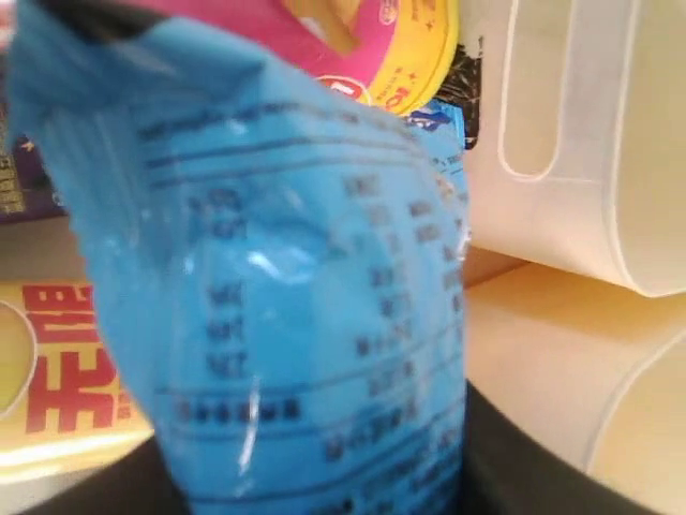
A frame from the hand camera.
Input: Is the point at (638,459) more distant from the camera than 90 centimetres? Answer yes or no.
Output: no
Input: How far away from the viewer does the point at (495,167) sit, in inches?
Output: Roughly 9.0 inches from the viewpoint.
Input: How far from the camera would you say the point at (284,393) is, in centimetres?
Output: 6.0 centimetres or so.
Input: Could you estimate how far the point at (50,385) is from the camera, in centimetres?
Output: It's about 16.9 centimetres away.
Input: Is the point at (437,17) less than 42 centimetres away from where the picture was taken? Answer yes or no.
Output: yes
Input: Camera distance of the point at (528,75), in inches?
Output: 8.4 inches from the camera.
